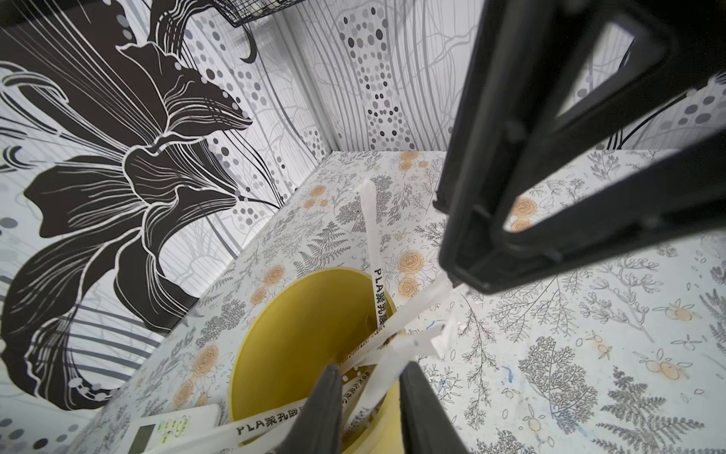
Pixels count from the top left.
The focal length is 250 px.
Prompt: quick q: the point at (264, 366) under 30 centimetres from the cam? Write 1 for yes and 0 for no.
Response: 1

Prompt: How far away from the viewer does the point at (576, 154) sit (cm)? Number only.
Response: 7.4

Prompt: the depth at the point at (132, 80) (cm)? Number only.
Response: 37.9

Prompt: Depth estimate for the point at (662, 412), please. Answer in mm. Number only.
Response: 204

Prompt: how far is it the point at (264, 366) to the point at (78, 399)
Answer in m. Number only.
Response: 0.421

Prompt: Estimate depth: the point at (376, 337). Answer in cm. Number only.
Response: 16.2

